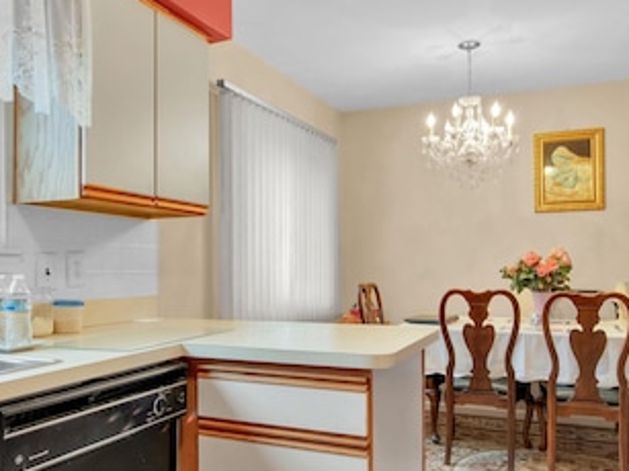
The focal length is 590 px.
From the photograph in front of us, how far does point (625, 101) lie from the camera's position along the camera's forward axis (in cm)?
418

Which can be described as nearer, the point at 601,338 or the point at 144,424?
the point at 144,424

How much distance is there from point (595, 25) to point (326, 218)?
7.37ft

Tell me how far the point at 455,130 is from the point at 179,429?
2.56 meters

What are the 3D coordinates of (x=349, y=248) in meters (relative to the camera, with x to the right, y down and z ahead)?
(0.30, 0.12, 5.01)

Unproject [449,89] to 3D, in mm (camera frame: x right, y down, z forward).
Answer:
(1002, -1075, 4432)

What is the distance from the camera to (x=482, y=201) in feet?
14.9

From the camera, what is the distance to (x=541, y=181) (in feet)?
14.3

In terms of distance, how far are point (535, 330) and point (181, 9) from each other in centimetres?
239

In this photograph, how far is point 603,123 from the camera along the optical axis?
4.23m

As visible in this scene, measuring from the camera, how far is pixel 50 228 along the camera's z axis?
214 centimetres

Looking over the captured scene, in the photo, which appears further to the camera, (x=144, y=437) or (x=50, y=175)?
(x=50, y=175)

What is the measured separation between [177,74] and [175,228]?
0.92 metres

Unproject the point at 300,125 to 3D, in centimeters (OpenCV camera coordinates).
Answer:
(-10, -77, 426)

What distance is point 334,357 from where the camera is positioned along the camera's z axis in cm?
149

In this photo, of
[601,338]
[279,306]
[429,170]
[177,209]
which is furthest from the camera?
[429,170]

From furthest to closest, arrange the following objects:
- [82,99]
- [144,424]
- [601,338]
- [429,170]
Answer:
1. [429,170]
2. [601,338]
3. [82,99]
4. [144,424]

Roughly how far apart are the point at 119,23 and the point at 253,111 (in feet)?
5.33

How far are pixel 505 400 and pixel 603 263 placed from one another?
1630mm

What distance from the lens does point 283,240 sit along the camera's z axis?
3.99 m

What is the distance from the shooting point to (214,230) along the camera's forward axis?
3.41 metres

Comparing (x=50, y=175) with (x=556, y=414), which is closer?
(x=50, y=175)

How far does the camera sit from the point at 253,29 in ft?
11.0
